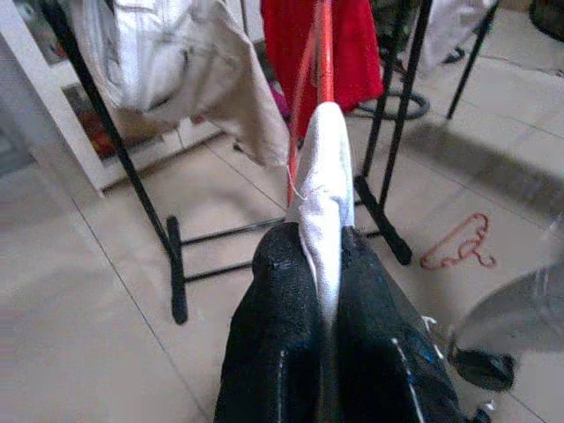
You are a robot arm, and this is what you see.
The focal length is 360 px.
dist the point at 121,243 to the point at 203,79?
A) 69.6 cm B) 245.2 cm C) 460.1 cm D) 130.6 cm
A) 69.6 cm
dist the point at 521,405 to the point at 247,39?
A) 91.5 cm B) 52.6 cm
A) 91.5 cm
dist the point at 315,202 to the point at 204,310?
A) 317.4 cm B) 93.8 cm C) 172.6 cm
B) 93.8 cm
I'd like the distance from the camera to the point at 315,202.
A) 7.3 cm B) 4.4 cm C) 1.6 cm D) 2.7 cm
A) 7.3 cm
